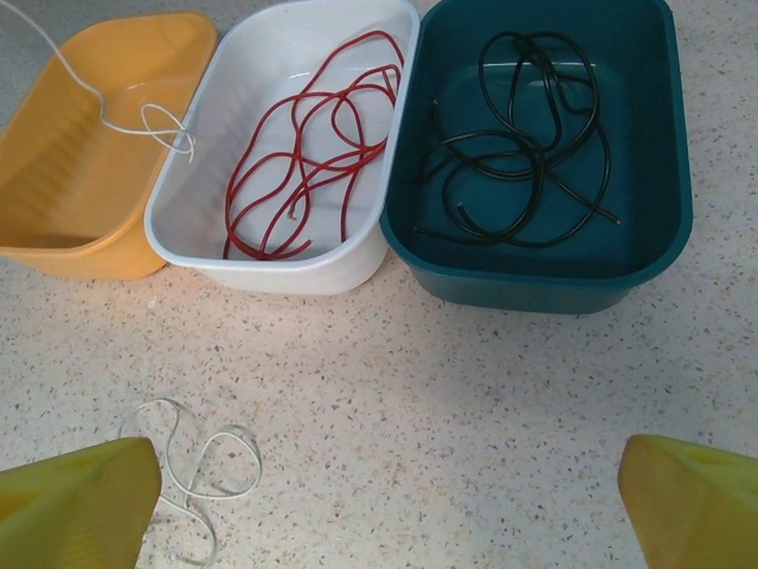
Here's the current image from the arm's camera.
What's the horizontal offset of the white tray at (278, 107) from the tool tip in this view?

9.3 centimetres to the left, approximately.

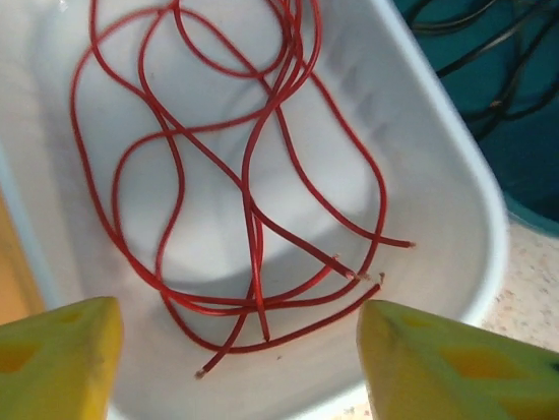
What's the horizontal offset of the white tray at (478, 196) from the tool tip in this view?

8.4 centimetres to the right, approximately.

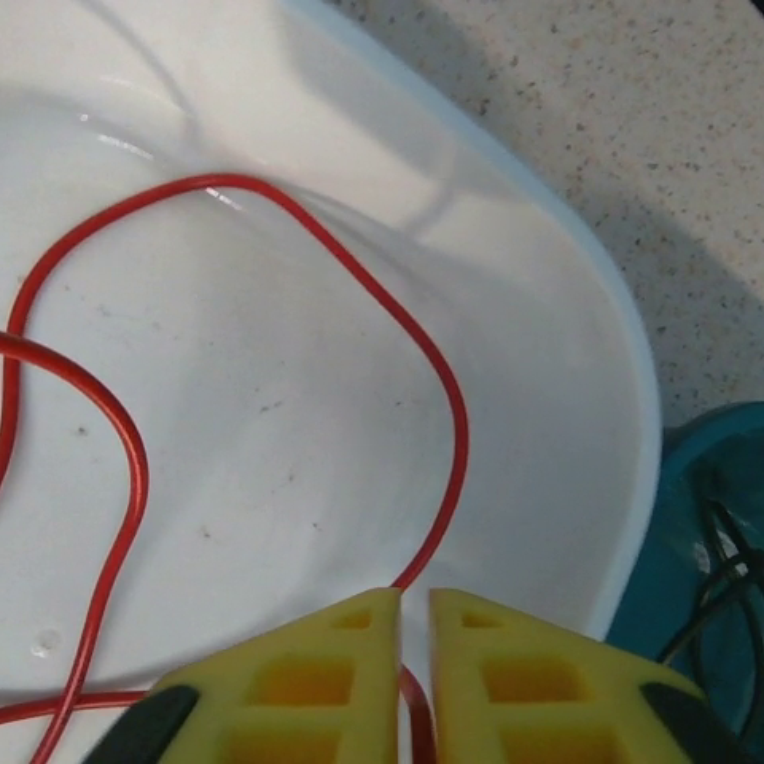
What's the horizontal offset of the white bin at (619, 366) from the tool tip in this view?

4.0 centimetres to the right, approximately.

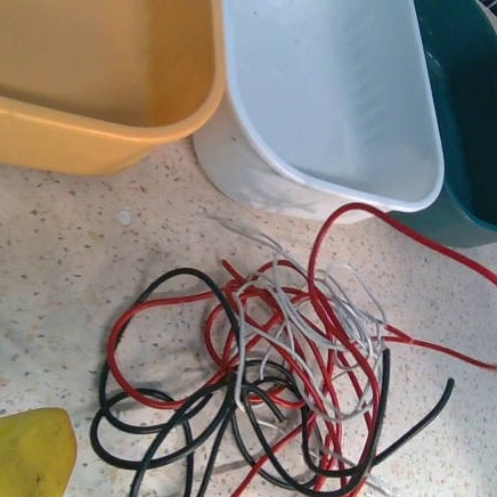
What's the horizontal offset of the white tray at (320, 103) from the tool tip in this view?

1.9 centimetres to the right, approximately.

